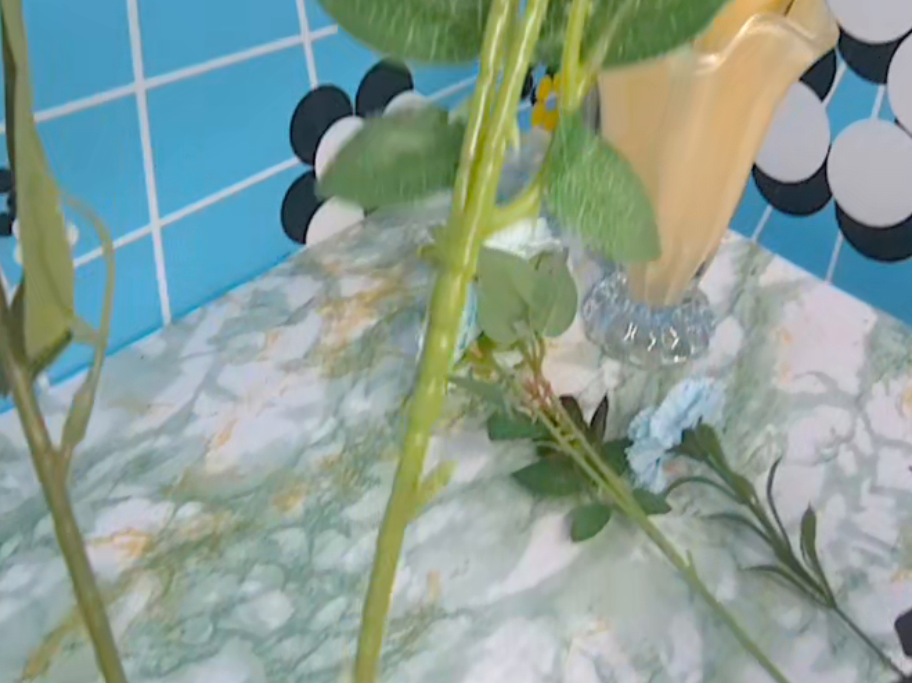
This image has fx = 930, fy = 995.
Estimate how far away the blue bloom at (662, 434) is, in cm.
51.4
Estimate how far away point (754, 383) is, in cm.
62.5
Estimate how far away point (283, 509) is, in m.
0.536
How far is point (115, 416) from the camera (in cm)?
57.7
